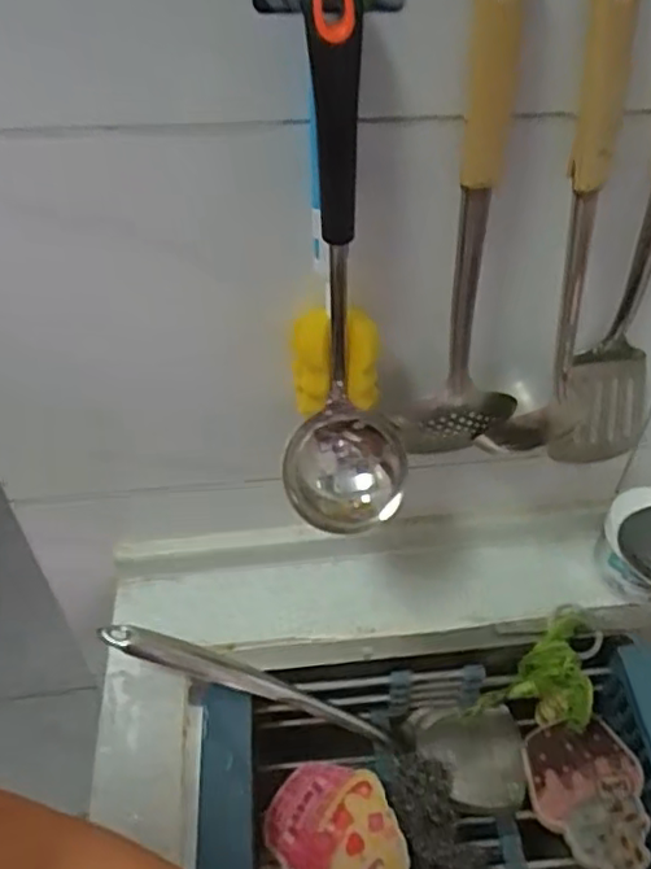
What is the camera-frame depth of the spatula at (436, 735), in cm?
59.9
